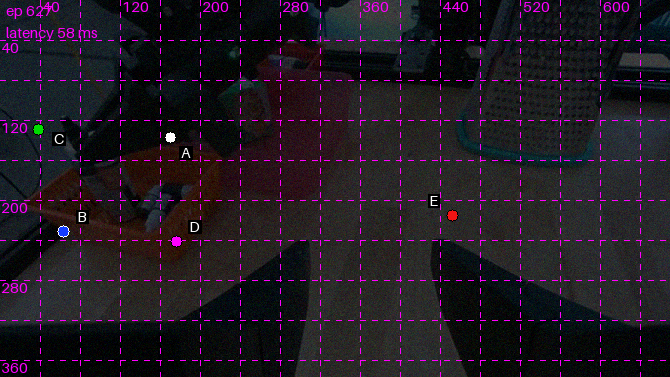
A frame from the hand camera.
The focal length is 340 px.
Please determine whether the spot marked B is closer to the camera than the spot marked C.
yes
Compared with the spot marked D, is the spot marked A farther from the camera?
no
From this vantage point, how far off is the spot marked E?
346 millimetres
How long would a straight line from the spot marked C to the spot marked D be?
2616 millimetres
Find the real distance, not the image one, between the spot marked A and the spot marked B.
204 millimetres
